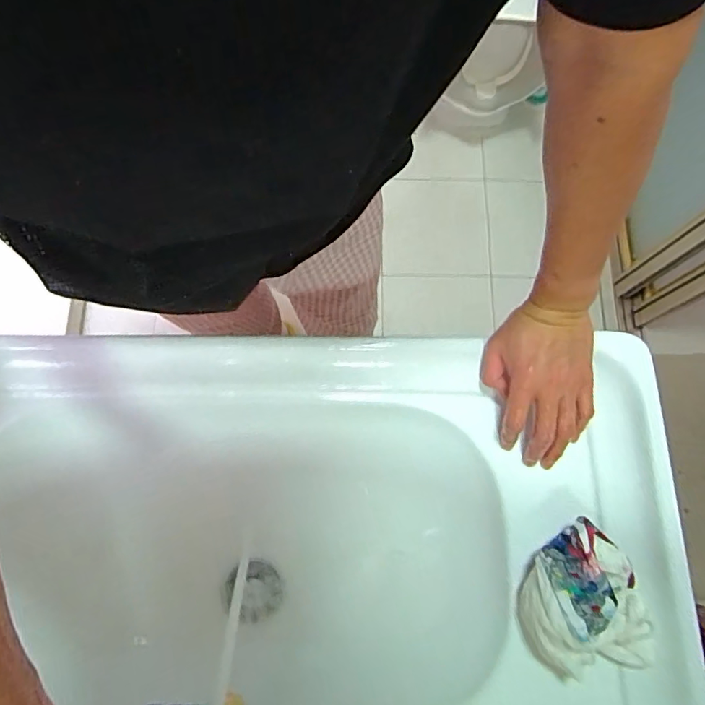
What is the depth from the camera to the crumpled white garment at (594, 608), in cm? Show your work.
Opposite edges: (578, 517), (578, 680)
True size across the view ~ 14.1 cm
Apparent size = 680 - 517 = 163 px
Focal length ~ 500 px
Distance = focal length * true size / apparent size = 500 * 14.1 / 163 = 43.3 cm
